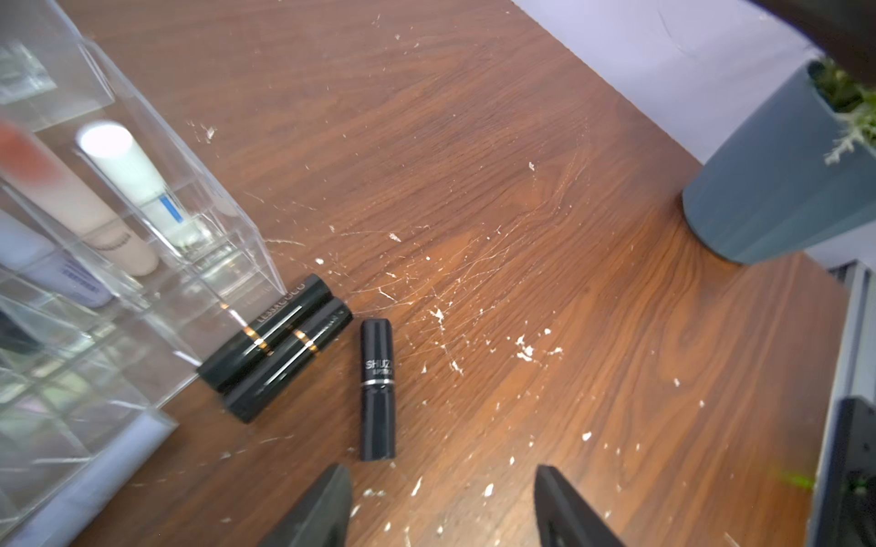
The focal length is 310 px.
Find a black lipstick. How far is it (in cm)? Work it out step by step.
Location: (320, 329)
Endpoints: (277, 347), (300, 371)
Apparent span = √((300 − 277)² + (371 − 347)²) = 33 px
Real span ≈ 1.9 cm
Distance = focal length × real span / apparent span = 310 × 1.9 / 33 = 17.8 cm
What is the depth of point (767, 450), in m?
0.249
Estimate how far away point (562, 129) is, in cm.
35.6
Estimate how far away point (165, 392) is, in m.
0.168
